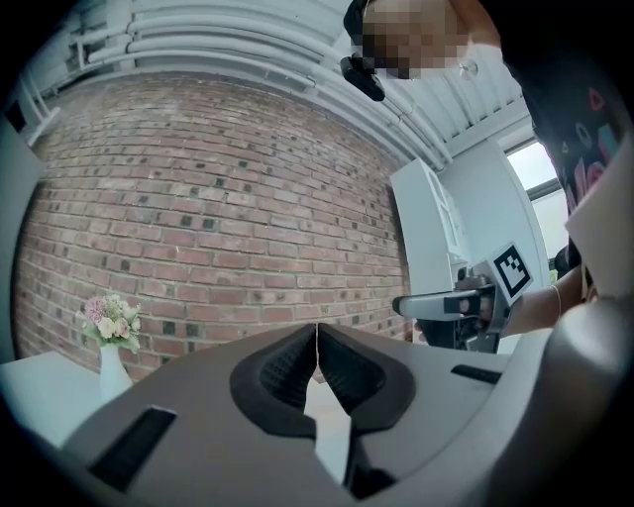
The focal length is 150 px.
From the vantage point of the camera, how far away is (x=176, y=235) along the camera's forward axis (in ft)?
1.327

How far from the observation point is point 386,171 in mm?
1211

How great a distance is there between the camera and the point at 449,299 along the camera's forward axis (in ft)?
0.453

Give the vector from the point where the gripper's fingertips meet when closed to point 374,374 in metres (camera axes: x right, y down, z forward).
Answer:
(0.017, -0.001, -0.060)

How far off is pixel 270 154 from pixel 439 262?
1.073m

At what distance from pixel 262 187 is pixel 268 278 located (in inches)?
15.17

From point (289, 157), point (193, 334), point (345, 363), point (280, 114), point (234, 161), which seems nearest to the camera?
point (345, 363)

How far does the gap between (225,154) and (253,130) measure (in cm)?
24.6

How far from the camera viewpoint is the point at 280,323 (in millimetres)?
511

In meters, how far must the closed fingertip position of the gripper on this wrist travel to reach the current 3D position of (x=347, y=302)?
0.606

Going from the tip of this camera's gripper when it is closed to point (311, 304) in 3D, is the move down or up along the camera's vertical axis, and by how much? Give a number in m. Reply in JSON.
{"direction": "down", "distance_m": 0.164}

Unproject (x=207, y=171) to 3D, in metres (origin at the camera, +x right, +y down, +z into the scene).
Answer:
(-0.445, -0.325, 0.493)

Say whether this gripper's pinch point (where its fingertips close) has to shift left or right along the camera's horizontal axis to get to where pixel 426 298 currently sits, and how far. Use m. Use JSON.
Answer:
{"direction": "right", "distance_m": 0.131}

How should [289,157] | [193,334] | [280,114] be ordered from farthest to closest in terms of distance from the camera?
[280,114]
[289,157]
[193,334]

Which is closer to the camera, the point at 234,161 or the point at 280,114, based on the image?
the point at 234,161

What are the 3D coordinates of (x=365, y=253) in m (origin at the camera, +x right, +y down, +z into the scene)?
(0.268, 0.017, 0.798)

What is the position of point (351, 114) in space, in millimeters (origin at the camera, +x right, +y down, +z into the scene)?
(332, -1301, 1112)

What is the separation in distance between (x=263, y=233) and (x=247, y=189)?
20.2 centimetres

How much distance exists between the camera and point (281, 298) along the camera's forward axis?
535 mm

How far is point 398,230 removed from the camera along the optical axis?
104.4 cm

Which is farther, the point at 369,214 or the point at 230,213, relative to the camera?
the point at 369,214

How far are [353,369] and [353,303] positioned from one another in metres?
0.670

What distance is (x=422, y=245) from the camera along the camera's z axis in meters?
0.813

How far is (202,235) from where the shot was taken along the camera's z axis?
0.449m

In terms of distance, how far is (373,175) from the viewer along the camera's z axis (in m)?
1.067

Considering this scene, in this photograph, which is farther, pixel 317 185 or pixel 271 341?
pixel 317 185

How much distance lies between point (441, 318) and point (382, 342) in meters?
0.141
